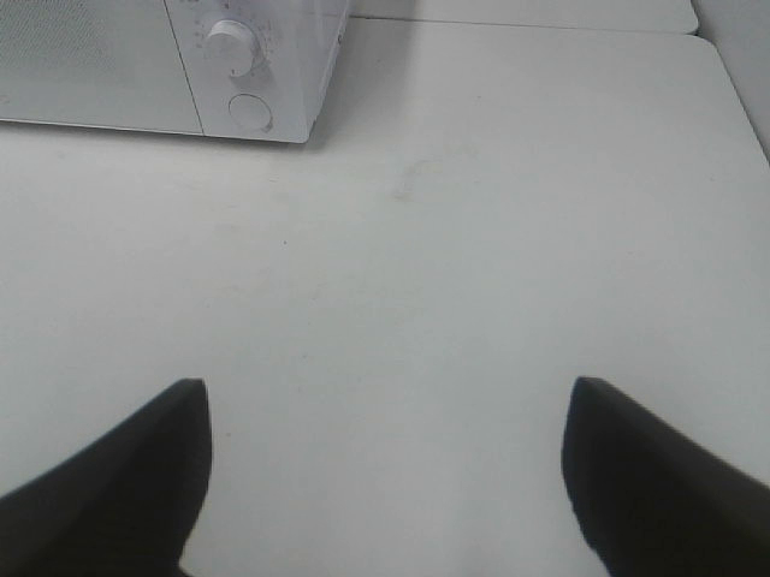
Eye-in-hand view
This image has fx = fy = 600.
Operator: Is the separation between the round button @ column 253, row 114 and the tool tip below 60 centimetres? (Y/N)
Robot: Y
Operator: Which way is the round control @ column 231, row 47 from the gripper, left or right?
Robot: Left
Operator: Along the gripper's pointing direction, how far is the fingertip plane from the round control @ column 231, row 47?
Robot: Approx. 36.6 centimetres
